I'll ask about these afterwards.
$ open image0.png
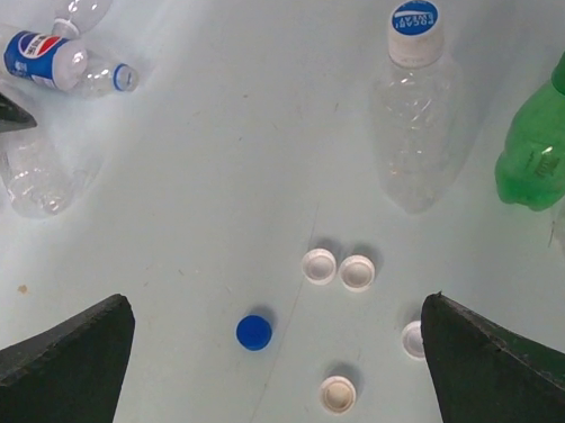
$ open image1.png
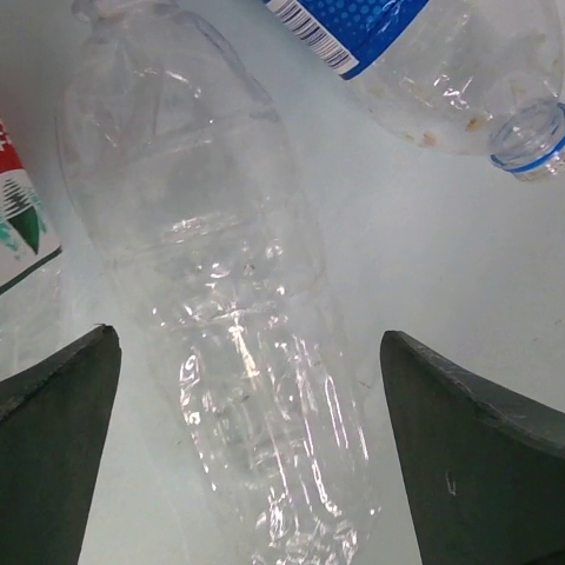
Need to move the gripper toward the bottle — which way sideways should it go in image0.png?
right
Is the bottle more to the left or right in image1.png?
left
